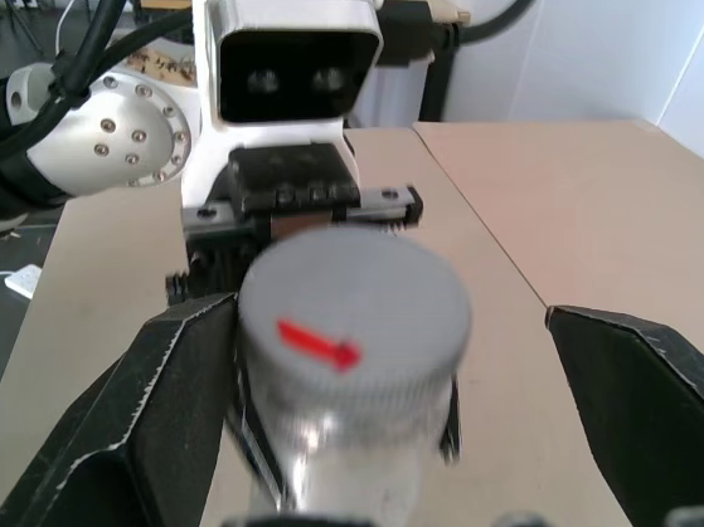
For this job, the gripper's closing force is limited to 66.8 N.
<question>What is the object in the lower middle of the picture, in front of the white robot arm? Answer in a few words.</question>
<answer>A clear jar with a grey lid</answer>
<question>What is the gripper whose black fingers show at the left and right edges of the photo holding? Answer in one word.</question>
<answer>Nothing</answer>
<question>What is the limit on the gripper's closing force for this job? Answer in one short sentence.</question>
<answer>The closing force is limited to 66.8 N.</answer>
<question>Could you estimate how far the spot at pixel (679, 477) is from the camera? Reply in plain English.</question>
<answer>Around 66 mm.</answer>
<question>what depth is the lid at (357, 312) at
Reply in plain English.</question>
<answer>95 mm from the camera.</answer>
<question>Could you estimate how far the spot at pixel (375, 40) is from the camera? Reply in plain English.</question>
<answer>Roughly 128 mm.</answer>
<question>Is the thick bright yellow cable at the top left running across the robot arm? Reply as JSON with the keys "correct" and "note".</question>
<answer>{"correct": false, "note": "The thick cable at the top left is black, not bright yellow."}</answer>
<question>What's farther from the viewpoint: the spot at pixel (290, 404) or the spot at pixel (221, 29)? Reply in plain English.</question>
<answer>I think the spot at pixel (221, 29).</answer>
